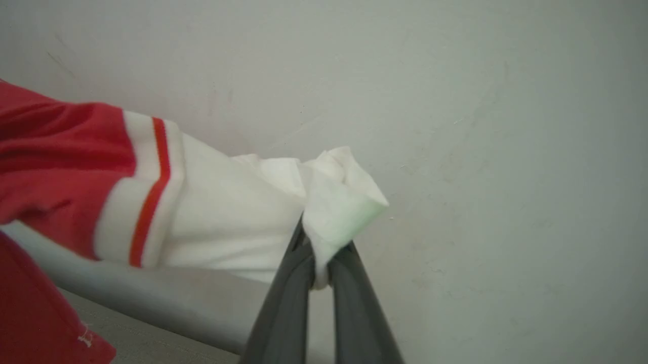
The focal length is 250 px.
Distance of the point at column 114, row 302 from camera < 81 cm? (Y/N)
Y

Camera-to-point at column 511, row 307 range?
30.2 cm

What's the 3D distance the point at column 237, row 27 to the point at column 274, row 53?
3.4 cm

What's the camera depth reading for the point at column 274, row 53?
19.6 cm

Judging from the image, how far is the point at column 518, row 42 from the point at column 511, row 307?
30.0 cm

How far is the point at column 114, row 302 away from the point at column 499, row 111?
65.8 cm

So how far away from us is the point at column 237, row 27 in this picture?
19.0 cm

From where this photo was taken, how far away is the point at column 518, row 42?
19.5 cm

